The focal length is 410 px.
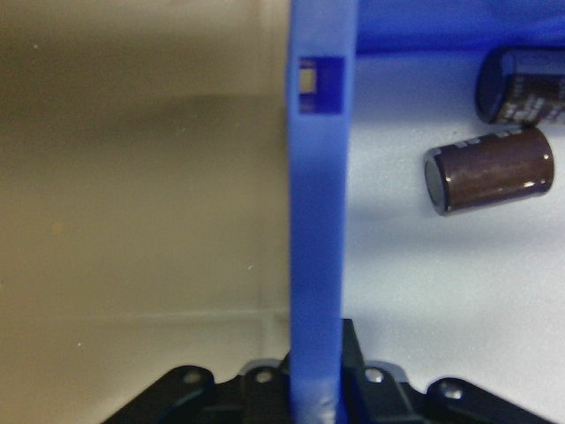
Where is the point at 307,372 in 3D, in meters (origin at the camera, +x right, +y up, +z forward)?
(0.005, -0.037, 0.096)

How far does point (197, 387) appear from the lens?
0.102 metres

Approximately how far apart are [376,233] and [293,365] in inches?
4.56

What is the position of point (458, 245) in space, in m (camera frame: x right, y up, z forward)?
(0.086, -0.016, 0.203)

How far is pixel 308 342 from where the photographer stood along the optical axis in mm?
94

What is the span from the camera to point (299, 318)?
92mm

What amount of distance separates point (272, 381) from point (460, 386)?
49mm

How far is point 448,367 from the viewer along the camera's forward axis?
0.222 metres

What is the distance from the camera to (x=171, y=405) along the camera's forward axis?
9.6 centimetres

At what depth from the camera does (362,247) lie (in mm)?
202

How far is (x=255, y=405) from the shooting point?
100 millimetres

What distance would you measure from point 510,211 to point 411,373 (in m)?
0.100

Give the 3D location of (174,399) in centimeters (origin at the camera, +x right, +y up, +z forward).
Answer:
(-2.7, -4.5, 9.8)

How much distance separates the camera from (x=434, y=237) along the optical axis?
0.663 feet

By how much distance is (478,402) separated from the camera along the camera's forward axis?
0.100m
